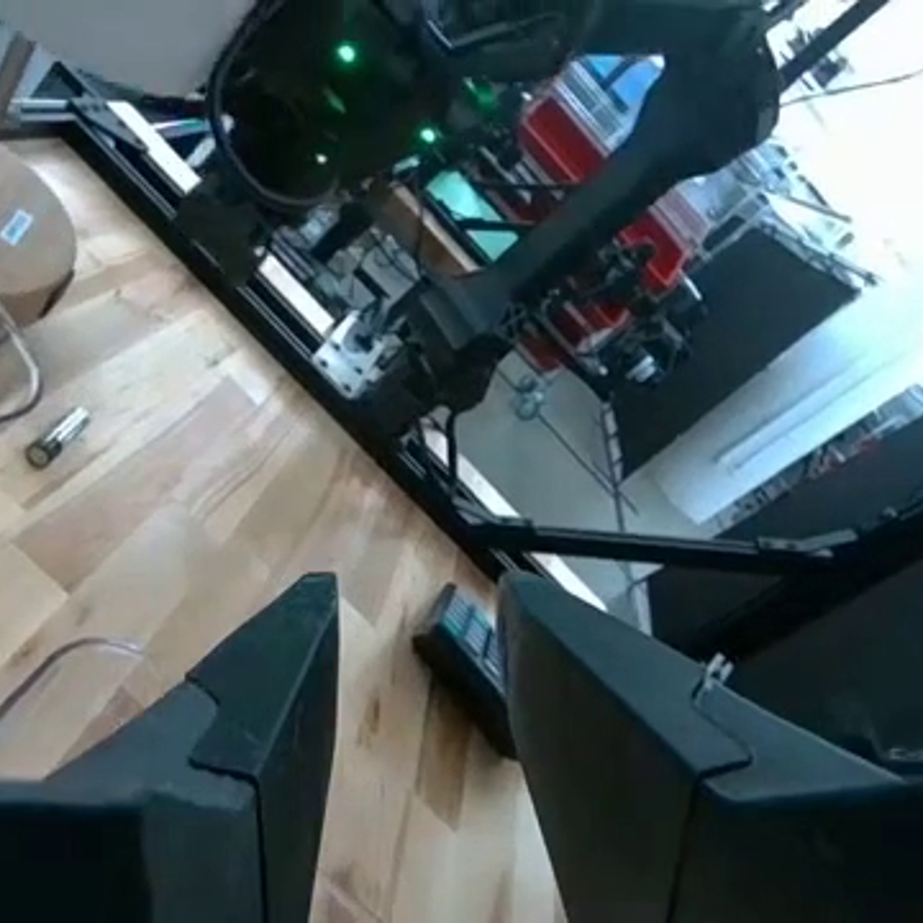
(1) Work out how far left or right the silver Energizer battery is from the claw.
1: left 18 cm 2: right 18 cm
Solution: 1
(2) Tool tip moves 50 cm along its heading. Still short of the silver Energizer battery afterwards?
1: Yes 2: No
Solution: 2
